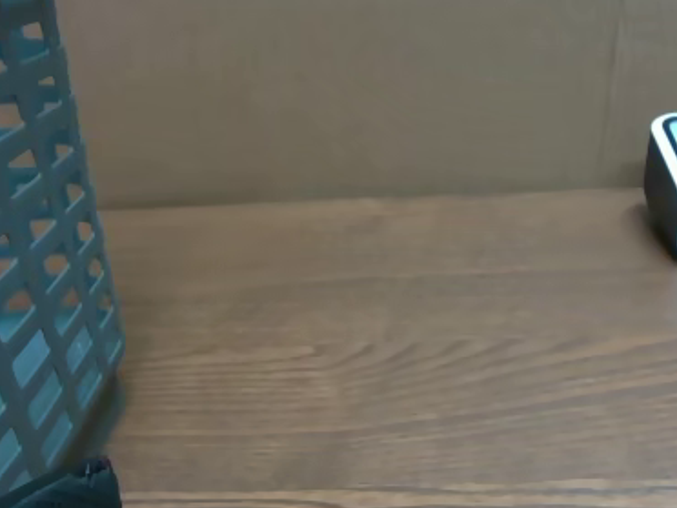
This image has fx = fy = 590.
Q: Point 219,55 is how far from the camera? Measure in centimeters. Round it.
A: 60 centimeters
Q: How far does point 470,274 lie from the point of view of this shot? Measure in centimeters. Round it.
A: 47 centimeters
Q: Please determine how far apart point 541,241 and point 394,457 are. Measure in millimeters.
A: 269 millimeters
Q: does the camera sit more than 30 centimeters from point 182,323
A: yes
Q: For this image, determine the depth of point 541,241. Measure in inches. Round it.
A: 20 inches
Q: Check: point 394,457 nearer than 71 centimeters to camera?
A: yes
